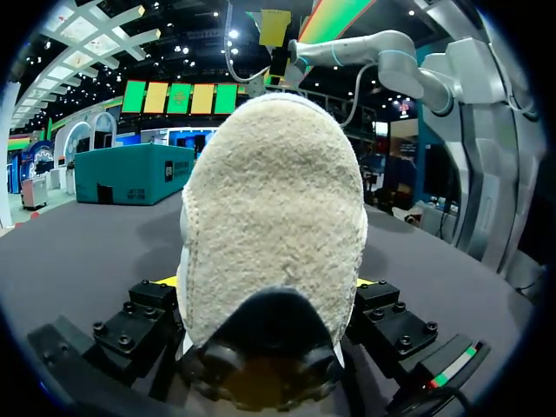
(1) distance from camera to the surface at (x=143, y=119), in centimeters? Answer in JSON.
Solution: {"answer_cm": 398.2}
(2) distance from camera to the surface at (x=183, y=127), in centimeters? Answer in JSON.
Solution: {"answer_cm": 442.8}
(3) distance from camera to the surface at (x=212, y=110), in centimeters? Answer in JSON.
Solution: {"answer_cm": 451.5}
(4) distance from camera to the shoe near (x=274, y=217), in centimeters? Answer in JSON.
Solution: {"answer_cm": 5.7}
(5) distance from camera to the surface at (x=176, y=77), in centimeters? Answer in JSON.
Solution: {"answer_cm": 387.3}
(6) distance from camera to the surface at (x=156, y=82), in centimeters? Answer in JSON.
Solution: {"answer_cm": 367.2}
